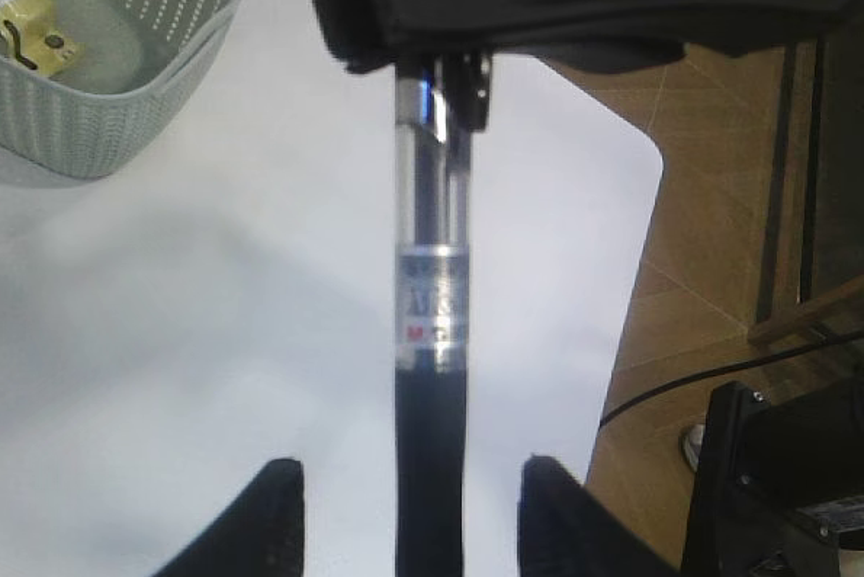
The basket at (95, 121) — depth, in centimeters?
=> 35.8 centimetres
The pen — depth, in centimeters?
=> 10.1 centimetres
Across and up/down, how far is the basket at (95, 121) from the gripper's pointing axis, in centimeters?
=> 15.6 centimetres left, 3.7 centimetres up
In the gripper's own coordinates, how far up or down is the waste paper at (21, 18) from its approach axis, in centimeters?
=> 8.7 centimetres up
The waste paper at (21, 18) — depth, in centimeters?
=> 43.1 centimetres
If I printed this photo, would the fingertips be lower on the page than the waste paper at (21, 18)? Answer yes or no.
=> Yes
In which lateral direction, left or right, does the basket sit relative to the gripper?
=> Left
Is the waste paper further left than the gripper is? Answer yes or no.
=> Yes
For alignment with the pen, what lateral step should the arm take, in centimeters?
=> 0.2 centimetres right
